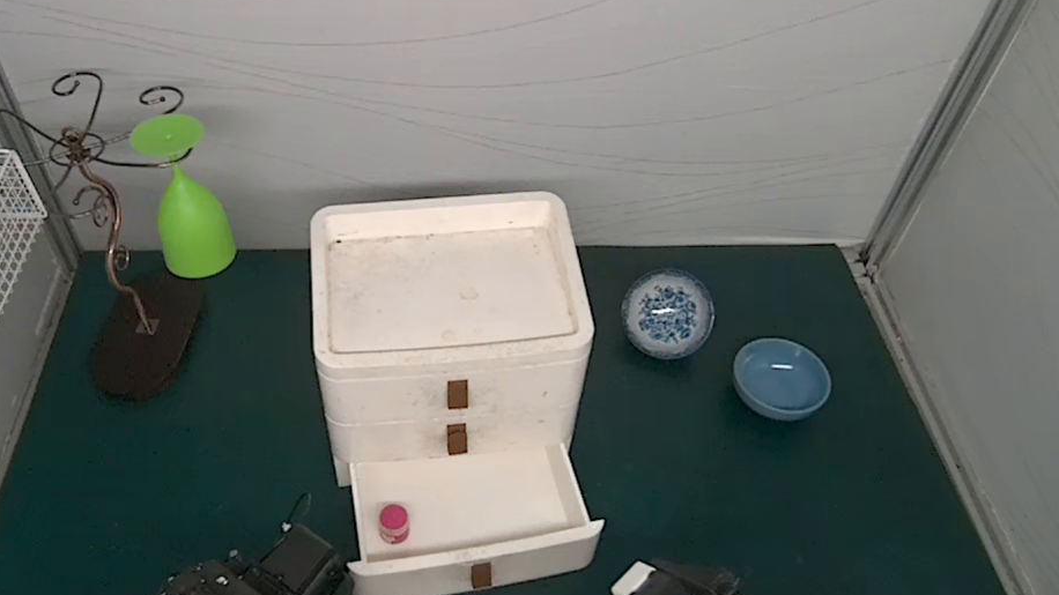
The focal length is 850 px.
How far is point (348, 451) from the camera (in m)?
0.92
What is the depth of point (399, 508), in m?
0.93
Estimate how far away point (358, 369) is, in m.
0.80
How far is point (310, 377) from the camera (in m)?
0.83
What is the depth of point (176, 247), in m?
0.95
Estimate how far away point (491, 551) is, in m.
0.86
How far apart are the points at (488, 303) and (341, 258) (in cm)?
16.9
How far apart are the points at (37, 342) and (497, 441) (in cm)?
68.9
